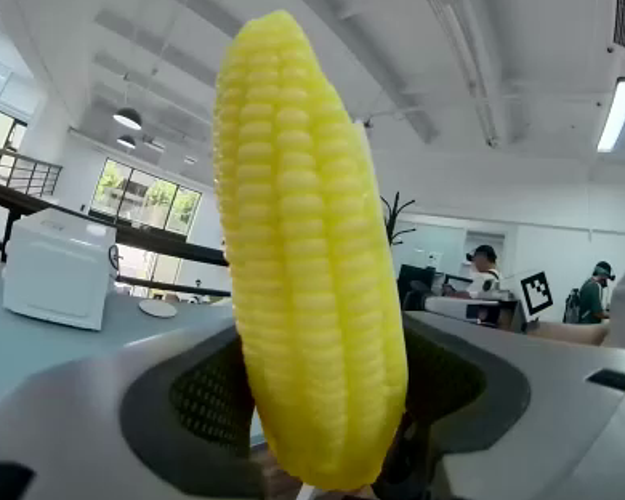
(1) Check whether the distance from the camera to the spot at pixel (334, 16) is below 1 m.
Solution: No
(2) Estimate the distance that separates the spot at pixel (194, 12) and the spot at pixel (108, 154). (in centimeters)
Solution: 565.5
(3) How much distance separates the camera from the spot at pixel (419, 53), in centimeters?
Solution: 211.8
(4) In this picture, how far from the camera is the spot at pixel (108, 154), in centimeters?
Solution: 552.7
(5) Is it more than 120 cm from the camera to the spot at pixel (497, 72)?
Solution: Yes
